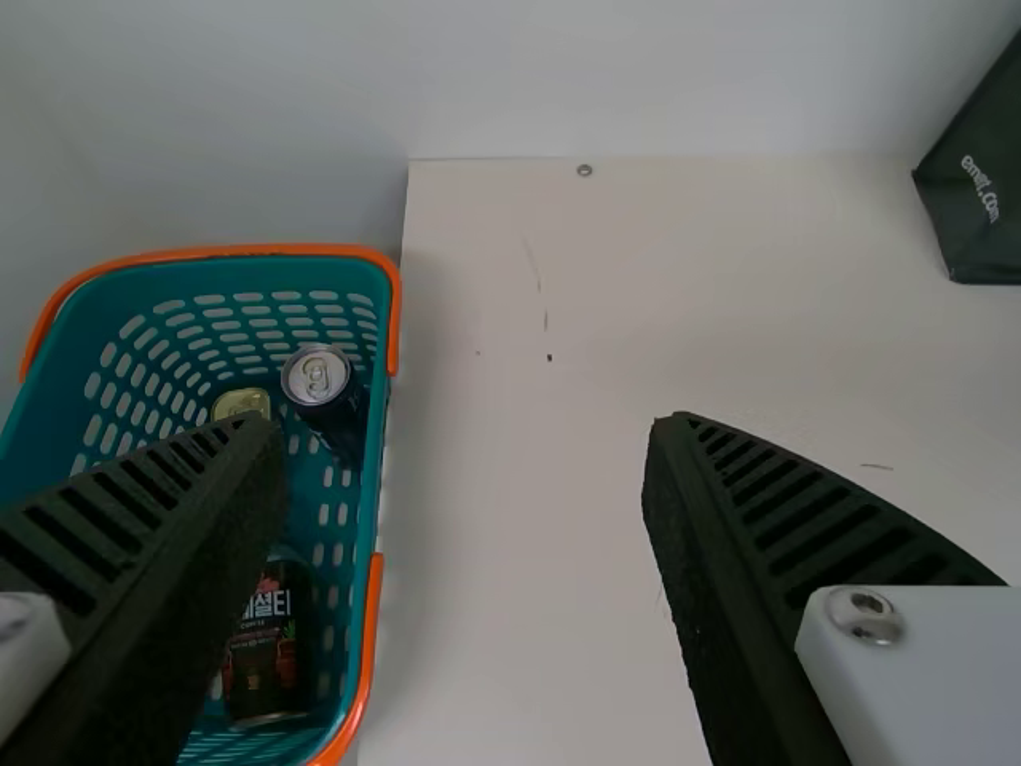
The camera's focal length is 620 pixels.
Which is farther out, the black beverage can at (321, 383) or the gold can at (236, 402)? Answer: the gold can
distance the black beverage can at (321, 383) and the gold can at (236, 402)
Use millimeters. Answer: around 159 mm
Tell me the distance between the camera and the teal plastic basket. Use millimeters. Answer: around 528 mm
